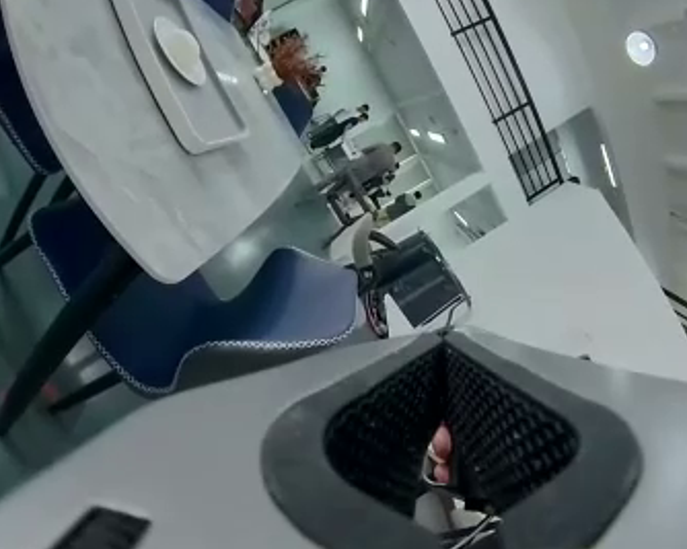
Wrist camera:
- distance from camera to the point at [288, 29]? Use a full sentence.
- From the lens, the point at [288, 29] is about 16.5 ft away.
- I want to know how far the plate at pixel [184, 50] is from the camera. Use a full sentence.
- As far as I can tell, the plate at pixel [184, 50] is 1.7 ft from the camera.
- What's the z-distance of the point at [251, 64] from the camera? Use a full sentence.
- The camera is separated from the point at [251, 64] by 3.5 ft.
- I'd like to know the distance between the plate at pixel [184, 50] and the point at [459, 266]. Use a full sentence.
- The actual distance between the plate at pixel [184, 50] and the point at [459, 266] is close to 13.8 ft.
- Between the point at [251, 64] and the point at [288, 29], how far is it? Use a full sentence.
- Measured point to point, the point at [288, 29] and the point at [251, 64] are 18.4 ft apart.
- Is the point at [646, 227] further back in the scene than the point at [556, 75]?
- yes
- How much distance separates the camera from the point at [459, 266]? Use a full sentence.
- In camera coordinates, the point at [459, 266] has a depth of 13.9 ft.
